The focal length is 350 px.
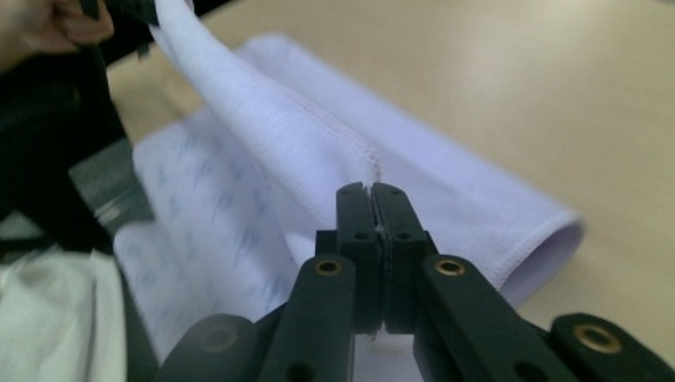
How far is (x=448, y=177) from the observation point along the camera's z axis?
25.4cm

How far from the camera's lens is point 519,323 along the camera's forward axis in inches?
2.09

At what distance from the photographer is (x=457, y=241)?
218 mm

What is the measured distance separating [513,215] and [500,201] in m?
0.01

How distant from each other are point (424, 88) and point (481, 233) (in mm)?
172

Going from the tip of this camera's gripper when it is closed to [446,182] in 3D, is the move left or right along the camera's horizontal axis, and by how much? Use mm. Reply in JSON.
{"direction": "right", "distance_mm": 70}

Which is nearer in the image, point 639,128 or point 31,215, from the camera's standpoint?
point 639,128

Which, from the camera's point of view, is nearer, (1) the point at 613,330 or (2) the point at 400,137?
(1) the point at 613,330

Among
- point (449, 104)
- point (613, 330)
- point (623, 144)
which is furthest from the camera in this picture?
point (449, 104)

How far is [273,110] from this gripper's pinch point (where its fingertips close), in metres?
0.06

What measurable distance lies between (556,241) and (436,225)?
7.0cm

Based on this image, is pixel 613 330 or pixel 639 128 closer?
pixel 613 330

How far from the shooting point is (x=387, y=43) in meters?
0.40

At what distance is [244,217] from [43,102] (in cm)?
34.6

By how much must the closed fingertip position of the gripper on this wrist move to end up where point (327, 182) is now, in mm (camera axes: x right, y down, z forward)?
(-12, -9, 5)

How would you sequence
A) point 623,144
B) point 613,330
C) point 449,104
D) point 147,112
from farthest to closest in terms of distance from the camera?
point 147,112 > point 449,104 > point 623,144 > point 613,330

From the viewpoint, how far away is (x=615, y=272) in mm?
192

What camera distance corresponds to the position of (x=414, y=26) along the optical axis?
0.41 meters

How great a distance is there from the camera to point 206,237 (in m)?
0.28

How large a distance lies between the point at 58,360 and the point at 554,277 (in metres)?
0.35

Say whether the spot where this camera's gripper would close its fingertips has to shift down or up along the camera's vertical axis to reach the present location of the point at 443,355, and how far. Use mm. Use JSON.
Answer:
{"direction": "down", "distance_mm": 24}

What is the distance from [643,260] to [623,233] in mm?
18

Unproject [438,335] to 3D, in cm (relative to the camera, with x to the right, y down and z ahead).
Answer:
(1.9, 2.7, 6.4)

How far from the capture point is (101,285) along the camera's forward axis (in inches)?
12.94

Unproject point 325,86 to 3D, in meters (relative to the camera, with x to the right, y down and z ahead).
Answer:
(-0.012, -0.112, 0.374)

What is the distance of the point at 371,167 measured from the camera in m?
0.12

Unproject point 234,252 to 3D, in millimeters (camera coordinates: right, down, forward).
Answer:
(-79, 48, 267)
